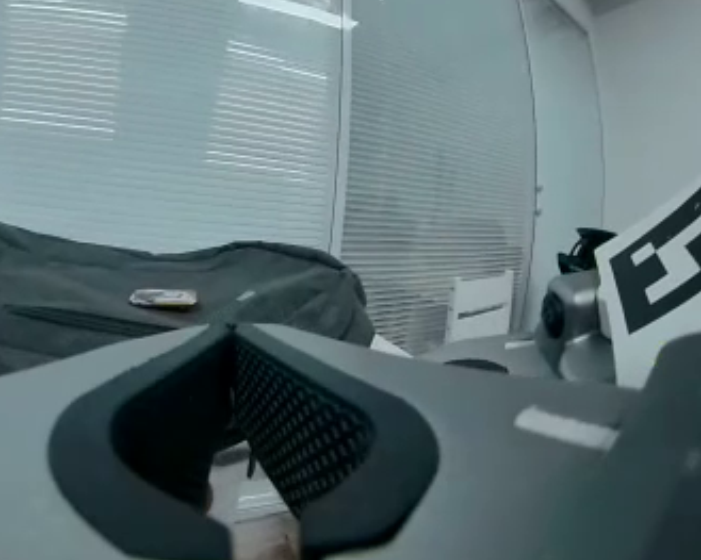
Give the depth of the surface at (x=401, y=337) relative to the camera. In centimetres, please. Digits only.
116.9
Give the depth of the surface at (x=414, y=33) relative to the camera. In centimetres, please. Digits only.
92.5
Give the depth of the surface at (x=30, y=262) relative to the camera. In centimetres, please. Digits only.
23.5
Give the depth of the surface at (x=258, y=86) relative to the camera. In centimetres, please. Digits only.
68.5
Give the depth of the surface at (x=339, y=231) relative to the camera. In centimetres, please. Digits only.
91.6
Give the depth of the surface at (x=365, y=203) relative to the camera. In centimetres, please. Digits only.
94.8
